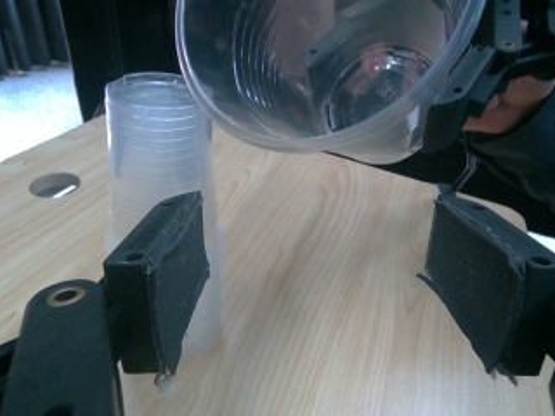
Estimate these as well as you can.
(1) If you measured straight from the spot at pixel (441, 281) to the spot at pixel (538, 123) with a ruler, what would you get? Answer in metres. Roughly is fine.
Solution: 0.18
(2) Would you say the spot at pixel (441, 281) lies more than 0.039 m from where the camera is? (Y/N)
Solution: Y
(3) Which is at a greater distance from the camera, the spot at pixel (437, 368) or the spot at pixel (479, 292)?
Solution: spot at pixel (437, 368)
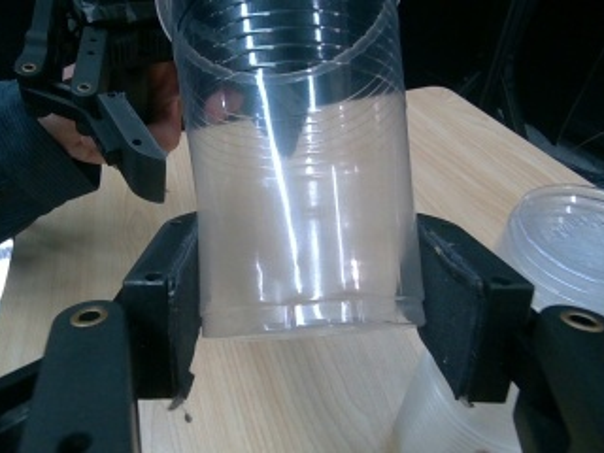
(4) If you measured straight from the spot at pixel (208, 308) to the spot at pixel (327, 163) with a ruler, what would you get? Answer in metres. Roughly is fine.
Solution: 0.04
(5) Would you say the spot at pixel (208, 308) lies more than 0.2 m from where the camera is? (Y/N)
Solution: N
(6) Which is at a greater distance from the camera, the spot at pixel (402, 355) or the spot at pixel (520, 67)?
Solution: spot at pixel (520, 67)
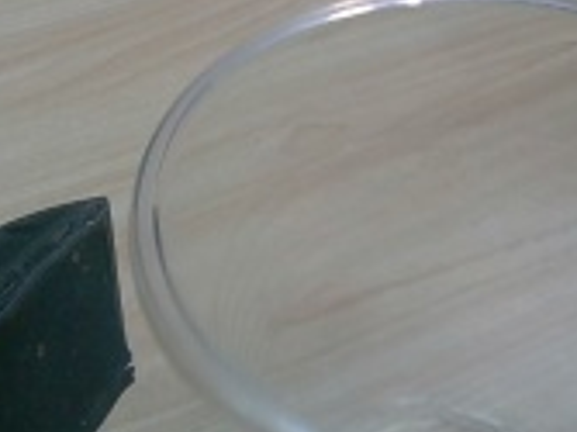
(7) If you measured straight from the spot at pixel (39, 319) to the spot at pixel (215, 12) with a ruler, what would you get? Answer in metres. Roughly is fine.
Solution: 0.22
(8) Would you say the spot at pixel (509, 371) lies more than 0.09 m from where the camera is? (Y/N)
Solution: Y
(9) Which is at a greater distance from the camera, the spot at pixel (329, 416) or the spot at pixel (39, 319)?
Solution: spot at pixel (329, 416)
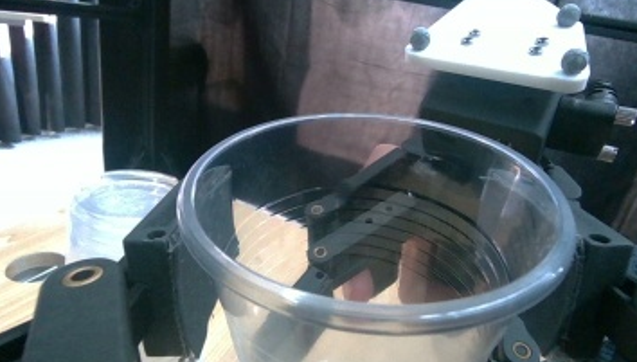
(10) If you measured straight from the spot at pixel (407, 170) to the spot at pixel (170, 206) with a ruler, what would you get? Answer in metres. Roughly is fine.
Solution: 0.08
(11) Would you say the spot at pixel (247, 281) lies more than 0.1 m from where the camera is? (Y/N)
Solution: N
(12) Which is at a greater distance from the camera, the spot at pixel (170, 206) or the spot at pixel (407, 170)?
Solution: spot at pixel (407, 170)
